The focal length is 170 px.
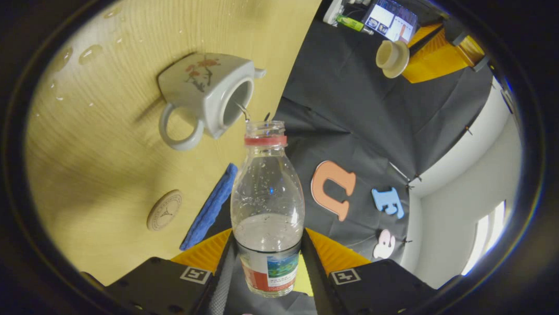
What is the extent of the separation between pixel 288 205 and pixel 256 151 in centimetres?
4.4

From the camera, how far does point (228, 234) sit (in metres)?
0.115

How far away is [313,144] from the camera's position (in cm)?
84.7

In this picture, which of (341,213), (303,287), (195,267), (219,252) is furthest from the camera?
(341,213)

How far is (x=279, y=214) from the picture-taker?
101 millimetres

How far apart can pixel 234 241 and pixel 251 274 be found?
0.038 m

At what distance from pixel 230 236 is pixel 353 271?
0.090 m

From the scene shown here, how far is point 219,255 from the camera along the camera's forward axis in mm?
83

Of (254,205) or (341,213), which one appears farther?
(341,213)

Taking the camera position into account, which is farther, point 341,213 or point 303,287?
point 341,213

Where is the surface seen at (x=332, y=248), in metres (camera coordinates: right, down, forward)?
(0.036, 0.067, 0.094)

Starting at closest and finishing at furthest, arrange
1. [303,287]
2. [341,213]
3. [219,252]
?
[219,252] → [303,287] → [341,213]

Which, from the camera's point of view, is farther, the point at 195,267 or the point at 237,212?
the point at 237,212

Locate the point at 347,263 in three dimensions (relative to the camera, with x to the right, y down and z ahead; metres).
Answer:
(0.041, 0.068, 0.075)

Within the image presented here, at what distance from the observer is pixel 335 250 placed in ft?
0.301

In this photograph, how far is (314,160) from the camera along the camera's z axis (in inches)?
32.45

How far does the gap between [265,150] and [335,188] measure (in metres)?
0.769

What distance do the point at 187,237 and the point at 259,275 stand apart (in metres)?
0.403

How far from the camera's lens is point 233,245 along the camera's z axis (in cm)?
10.6

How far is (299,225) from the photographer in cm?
11.0

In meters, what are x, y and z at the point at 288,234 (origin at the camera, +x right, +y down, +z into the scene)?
(0.007, 0.057, 0.103)

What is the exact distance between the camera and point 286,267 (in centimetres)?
10.6

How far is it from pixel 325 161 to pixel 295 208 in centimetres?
76.3
